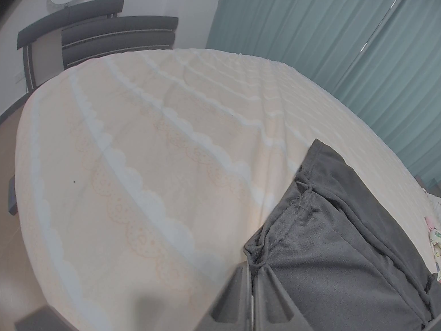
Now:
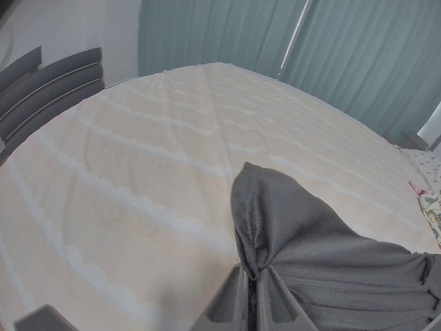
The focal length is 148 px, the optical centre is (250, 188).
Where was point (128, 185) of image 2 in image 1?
[220, 102]
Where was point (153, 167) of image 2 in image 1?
[237, 101]
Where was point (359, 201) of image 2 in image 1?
[374, 189]
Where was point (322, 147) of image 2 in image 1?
[354, 146]
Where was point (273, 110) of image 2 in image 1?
[322, 109]
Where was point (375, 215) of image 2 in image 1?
[386, 206]
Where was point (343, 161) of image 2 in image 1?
[368, 162]
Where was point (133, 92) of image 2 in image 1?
[218, 59]
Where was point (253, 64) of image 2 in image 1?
[311, 74]
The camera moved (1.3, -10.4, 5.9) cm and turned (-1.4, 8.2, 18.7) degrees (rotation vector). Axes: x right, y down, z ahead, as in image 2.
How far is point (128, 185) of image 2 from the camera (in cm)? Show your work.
Match in image 1: (220, 102)
Lens distortion: too large to triangulate
Depth ≈ 12.5 cm
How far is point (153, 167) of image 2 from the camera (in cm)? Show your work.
Match in image 1: (237, 101)
Lens distortion: too large to triangulate
Depth ≈ 14.8 cm
